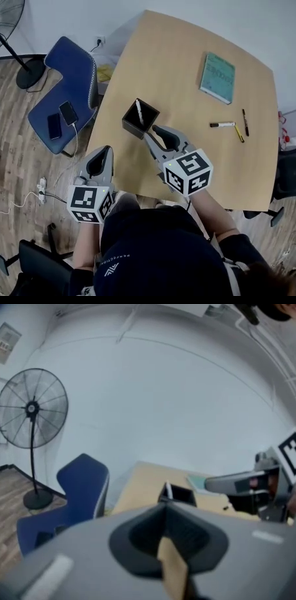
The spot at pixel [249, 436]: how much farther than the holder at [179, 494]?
The spot at pixel [249, 436] is farther by 62.0cm.
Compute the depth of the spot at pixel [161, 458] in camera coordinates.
The spot at pixel [161, 458] sits about 96.6cm away.
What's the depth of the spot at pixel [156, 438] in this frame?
The camera is 93.9cm from the spot at pixel [156, 438].
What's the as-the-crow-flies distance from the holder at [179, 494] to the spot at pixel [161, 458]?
Roughly 70.5cm in a straight line.
